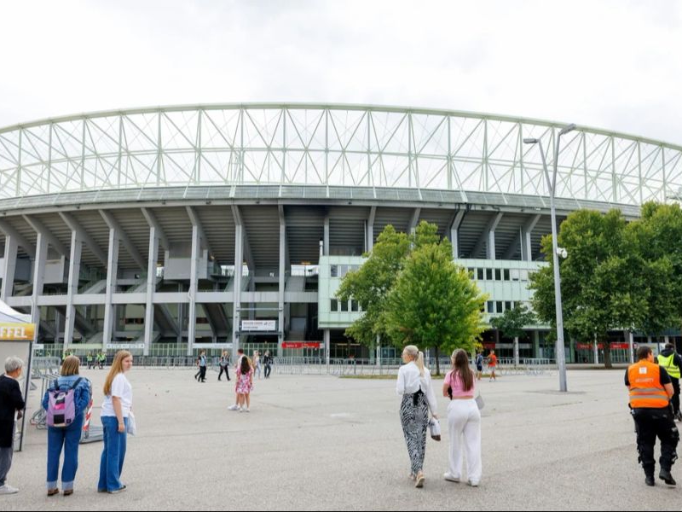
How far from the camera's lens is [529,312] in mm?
50192

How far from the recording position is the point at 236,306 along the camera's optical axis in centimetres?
5452

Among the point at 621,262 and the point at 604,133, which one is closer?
the point at 621,262

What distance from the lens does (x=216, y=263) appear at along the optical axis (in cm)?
6428

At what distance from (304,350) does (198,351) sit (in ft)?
34.9

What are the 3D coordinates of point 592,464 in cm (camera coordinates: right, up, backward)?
(338, -280, -738)

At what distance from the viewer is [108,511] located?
5506 mm

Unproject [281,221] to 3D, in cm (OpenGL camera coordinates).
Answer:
(-579, 338, -5407)

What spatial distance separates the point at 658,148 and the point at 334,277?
4512 centimetres

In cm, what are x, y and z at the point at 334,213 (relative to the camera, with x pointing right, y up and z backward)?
(-64, 420, -5495)

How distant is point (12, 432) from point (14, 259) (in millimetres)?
63047

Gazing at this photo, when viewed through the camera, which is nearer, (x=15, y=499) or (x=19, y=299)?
(x=15, y=499)

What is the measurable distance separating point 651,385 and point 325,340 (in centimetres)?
4729

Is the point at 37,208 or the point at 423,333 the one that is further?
the point at 37,208

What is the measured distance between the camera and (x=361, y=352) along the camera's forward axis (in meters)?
57.6

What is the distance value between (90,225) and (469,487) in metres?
59.0

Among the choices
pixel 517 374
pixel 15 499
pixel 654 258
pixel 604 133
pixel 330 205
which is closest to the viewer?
pixel 15 499

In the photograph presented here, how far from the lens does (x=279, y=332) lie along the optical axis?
2151 inches

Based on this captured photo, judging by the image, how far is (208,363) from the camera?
48002mm

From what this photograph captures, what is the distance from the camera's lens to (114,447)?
20.2 ft

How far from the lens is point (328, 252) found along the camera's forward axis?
56111mm

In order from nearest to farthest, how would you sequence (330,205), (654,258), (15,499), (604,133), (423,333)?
(15,499), (423,333), (654,258), (330,205), (604,133)

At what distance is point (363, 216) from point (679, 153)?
4365 centimetres
